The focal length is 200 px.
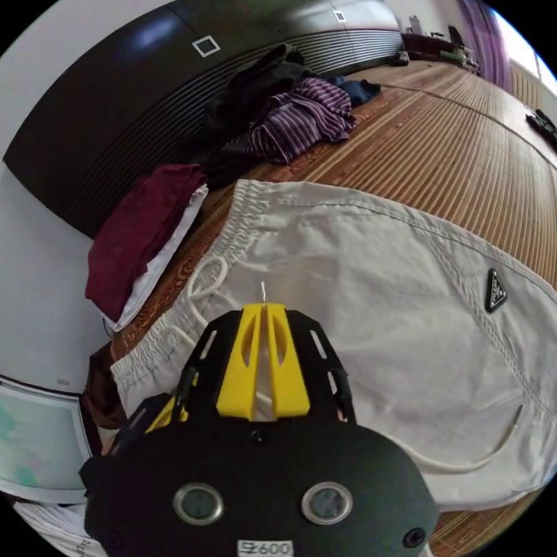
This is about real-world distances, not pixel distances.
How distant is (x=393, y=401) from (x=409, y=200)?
275mm

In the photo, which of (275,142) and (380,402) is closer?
(380,402)

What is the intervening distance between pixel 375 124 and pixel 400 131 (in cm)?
6.3

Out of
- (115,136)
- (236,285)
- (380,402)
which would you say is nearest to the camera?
(380,402)

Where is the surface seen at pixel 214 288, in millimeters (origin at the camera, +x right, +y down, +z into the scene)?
(-91, 15, 274)

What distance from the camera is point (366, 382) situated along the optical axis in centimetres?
18.1

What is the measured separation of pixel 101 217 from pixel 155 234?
24.16 inches

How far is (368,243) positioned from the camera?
0.234 metres

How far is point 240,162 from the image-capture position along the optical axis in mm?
460

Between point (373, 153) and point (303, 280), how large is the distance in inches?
11.94

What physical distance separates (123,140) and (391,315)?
89.9 cm

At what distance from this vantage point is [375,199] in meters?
0.258

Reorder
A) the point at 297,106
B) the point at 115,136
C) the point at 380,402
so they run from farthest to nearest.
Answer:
the point at 115,136, the point at 297,106, the point at 380,402

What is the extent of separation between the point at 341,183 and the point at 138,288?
0.438m

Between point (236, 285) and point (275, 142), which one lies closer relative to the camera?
point (236, 285)

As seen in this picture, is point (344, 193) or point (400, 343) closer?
point (400, 343)

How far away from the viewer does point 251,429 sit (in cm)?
4.6

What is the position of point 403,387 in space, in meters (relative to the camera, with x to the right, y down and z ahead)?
(0.134, 0.112, 0.169)

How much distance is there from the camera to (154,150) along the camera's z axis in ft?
1.865

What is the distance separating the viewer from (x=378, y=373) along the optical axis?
181mm

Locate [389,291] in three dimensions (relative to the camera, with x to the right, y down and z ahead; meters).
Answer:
(0.126, 0.014, 0.208)

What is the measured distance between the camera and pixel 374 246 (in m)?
0.230

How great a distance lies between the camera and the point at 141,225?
33.2 centimetres
